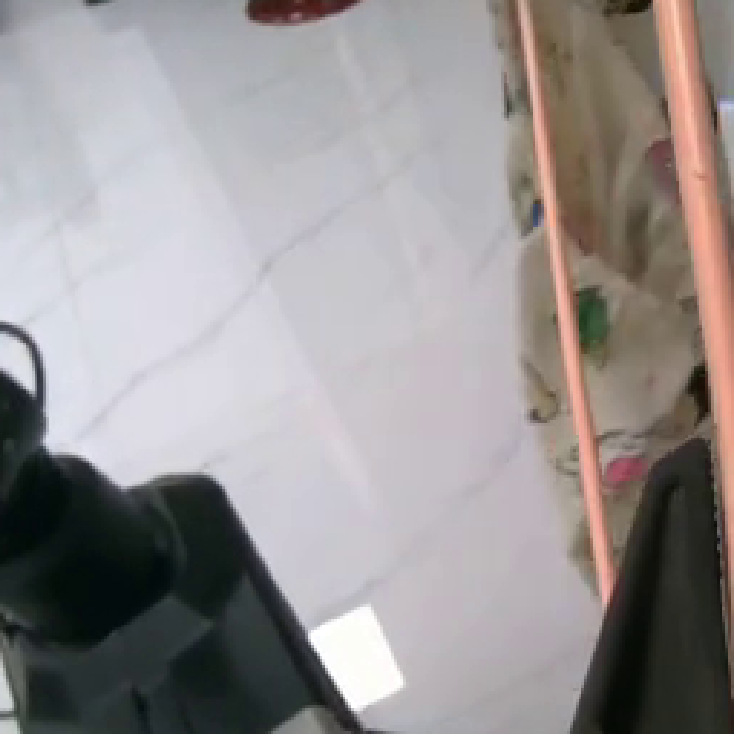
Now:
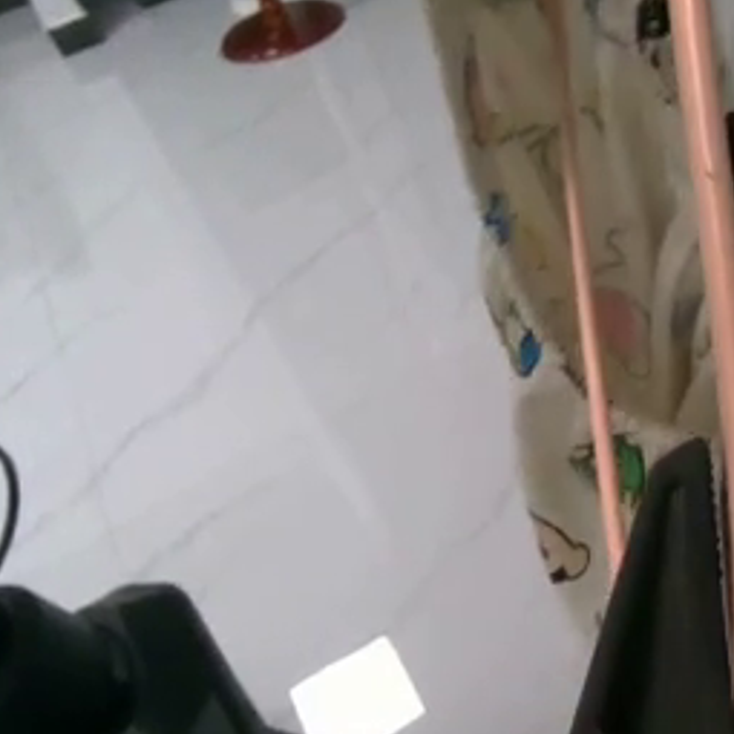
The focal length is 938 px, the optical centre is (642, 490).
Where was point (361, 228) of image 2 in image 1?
[376, 192]
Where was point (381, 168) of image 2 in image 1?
[399, 135]
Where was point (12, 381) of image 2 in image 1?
[22, 319]
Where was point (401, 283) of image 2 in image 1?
[413, 248]
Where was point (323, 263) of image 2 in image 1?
[337, 223]
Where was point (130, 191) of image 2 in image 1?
[149, 142]
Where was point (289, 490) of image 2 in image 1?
[292, 440]
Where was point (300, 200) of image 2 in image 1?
[318, 161]
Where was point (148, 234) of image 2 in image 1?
[164, 185]
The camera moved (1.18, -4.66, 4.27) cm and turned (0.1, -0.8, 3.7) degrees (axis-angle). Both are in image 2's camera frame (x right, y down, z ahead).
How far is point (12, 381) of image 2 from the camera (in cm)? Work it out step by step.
In image 1: (22, 319)
Lens distortion: too large to triangulate
Depth ~ 195.5 cm
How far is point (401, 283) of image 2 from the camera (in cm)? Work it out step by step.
In image 1: (413, 248)
Lens distortion: small
With the camera's turn undone = (413, 248) rotated by (-0.1, 0.8, -3.7) degrees = (412, 265)
Disparity in y = 265 - 283 = -18 px
Pixels from centre = 265 - 490 = -225 px
Depth = (focal length * move down - pixels from centre * move ahead) / disparity = (938 * (-4.66) - (-225) * 4.27) / (-18) = (-4371.08 - (-960.75)) / (-18) = -3410.33 / (-18) = 189.5 cm
